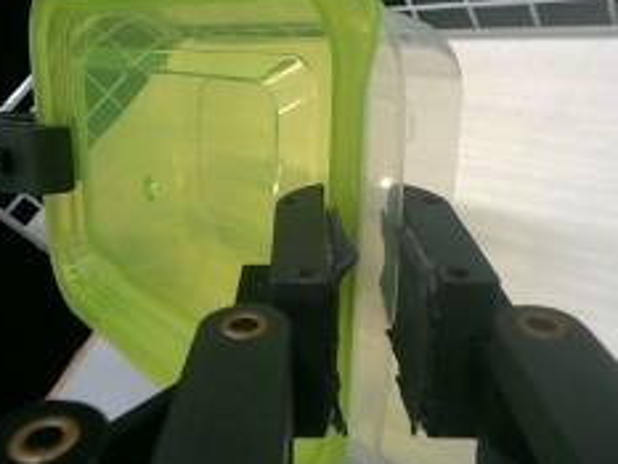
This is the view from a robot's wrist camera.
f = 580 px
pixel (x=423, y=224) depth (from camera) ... 9.1 centimetres
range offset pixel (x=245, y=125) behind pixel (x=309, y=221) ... 8.8 centimetres
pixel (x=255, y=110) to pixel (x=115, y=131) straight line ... 7.1 centimetres
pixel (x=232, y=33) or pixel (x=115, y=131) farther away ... Pixel (x=115, y=131)
